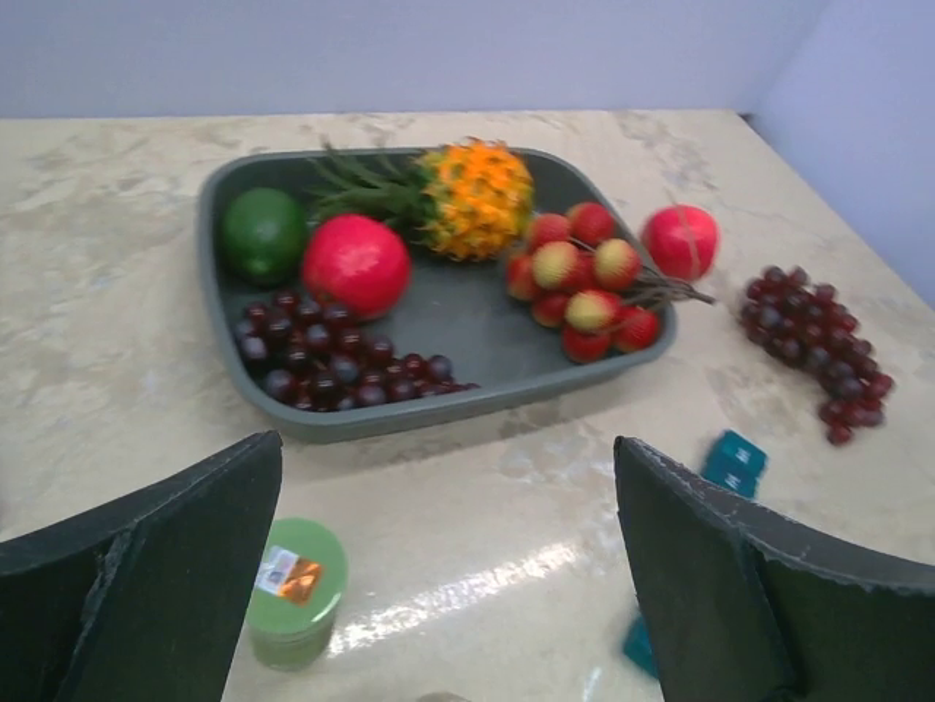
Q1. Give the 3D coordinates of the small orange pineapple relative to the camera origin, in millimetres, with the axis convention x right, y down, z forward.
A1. -7, -124, 454

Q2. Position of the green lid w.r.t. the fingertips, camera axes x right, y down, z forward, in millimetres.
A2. -68, 75, 91

